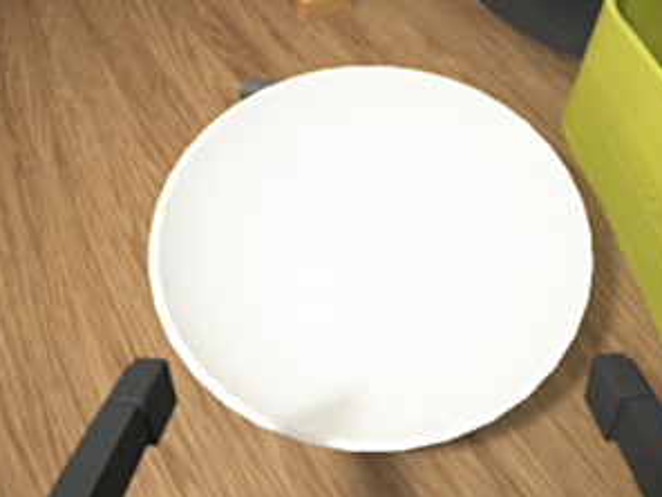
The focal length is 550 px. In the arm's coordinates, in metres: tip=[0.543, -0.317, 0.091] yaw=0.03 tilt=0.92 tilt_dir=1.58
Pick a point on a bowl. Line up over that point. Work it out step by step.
Bowl: at (370, 258)
Where the gripper would land if lowered straight down: (376, 436)
Error right in the picture ≈ -0.002 m
Error up in the picture ≈ 0.087 m
Picture right, in the arm's axes = (cos(yaw), sin(yaw)) = (cos(0.03), sin(0.03)) = (1.000, 0.030)
Picture up, in the arm's axes = (-sin(yaw), cos(yaw)) = (-0.030, 1.000)
Move = error right × picture right + error up × picture up = -0.002 × (1.000, 0.030) + 0.087 × (-0.030, 1.000) = (-0.005, 0.087) m
Target = tip + move = (0.543, -0.317) + (-0.005, 0.087) = (0.538, -0.230) m
Distance to move = √((-0.005)² + 0.087²) = 0.087 m
Already lined up (within 0.02 m)? 0.087 ≥ 0.02, so no
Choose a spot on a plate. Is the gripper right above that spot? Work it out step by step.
Plate: at (537, 3)
Where the gripper would land if lowered straight down: (376, 436)
Error right in the picture ≈ 0.118 m
Error up in the picture ≈ 0.300 m
Picture right, in the arm's axes = (cos(yaw), sin(yaw)) = (cos(0.03), sin(0.03)) = (1.000, 0.030)
Picture up, in the arm's axes = (-sin(yaw), cos(yaw)) = (-0.030, 1.000)
Move = error right × picture right + error up × picture up = 0.118 × (1.000, 0.030) + 0.300 × (-0.030, 1.000) = (0.109, 0.304) m
Target = tip + move = (0.543, -0.317) + (0.109, 0.304) = (0.652, -0.013) m
Distance to move = √(0.109² + 0.304²) = 0.323 m
Lined up (within 0.02 m)? 0.323 ≥ 0.02, so no
